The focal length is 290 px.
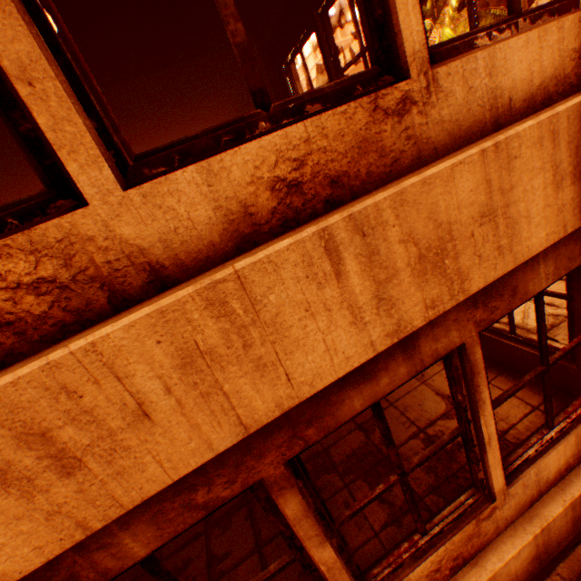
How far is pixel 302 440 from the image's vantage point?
151 centimetres

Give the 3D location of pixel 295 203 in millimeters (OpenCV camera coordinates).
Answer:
(21, -361, 1210)

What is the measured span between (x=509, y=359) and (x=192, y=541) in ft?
14.6

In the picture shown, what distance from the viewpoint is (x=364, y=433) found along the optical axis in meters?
3.78

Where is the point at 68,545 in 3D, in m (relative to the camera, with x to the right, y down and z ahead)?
(-0.82, 0.94, 1.07)

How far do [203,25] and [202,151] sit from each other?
485 cm

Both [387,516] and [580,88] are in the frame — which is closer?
[580,88]

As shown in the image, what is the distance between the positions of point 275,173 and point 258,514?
3801 mm

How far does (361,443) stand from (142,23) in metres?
6.09

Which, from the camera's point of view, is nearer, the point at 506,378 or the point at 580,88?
the point at 580,88

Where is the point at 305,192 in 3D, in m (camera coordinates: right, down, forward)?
(0.06, -0.41, 1.21)

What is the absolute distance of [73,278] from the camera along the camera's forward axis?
100cm

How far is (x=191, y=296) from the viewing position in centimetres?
102

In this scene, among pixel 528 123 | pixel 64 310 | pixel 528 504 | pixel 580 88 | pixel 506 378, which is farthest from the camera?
pixel 506 378

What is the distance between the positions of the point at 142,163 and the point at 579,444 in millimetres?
3928

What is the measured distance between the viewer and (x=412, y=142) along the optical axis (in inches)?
52.5

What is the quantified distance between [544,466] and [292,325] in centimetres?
283

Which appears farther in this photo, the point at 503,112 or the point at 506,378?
the point at 506,378

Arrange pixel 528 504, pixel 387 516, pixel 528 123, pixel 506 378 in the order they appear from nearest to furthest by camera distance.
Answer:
pixel 528 123 → pixel 528 504 → pixel 387 516 → pixel 506 378

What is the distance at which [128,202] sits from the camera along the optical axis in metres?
1.01

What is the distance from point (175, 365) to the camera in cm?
106

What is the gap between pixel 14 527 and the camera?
3.26 feet

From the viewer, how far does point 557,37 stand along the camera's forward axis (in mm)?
1482
